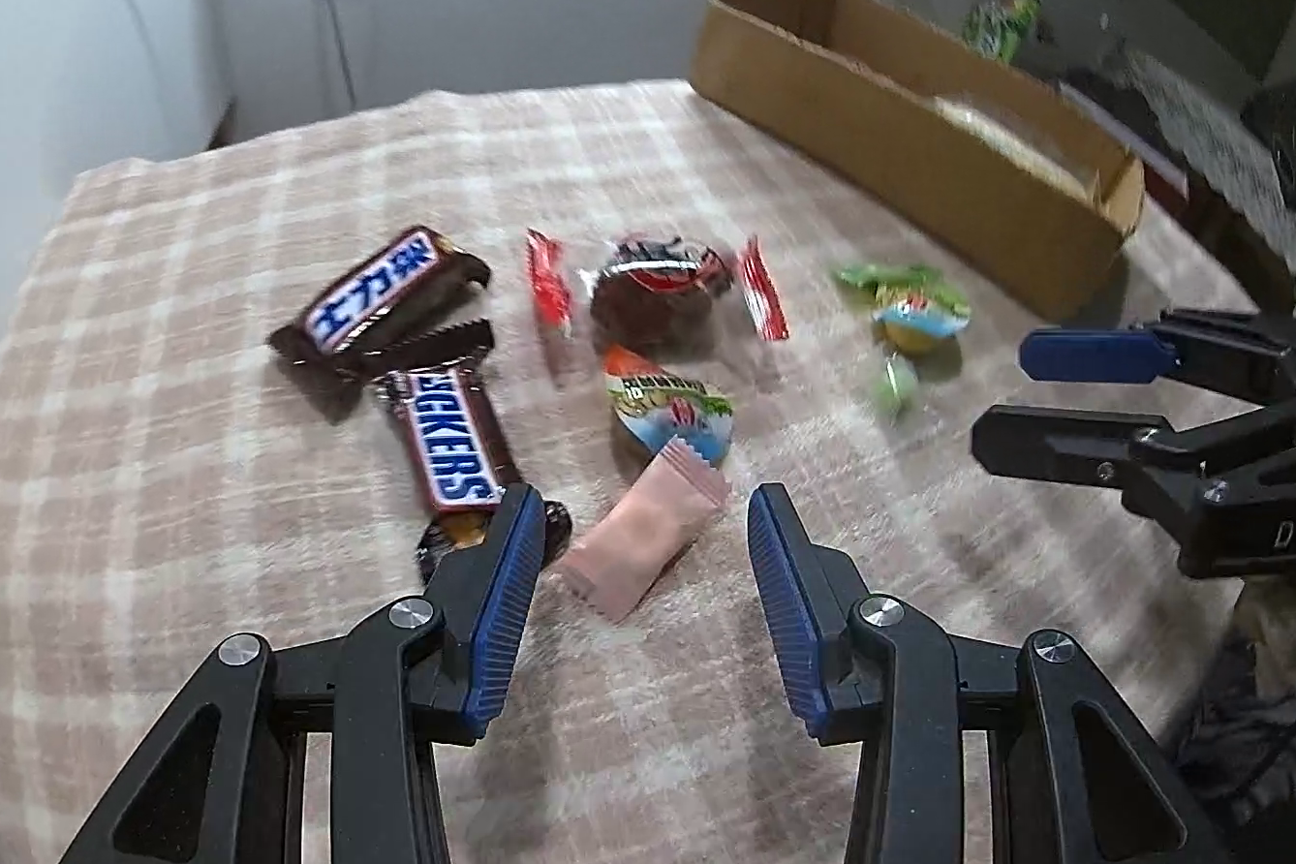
The camera sees the cardboard box seen at 843,75 at a depth of twenty-five centimetres.
A grasp on the pink snack packet seen at 611,565 requires a jaw opening of about two centimetres.
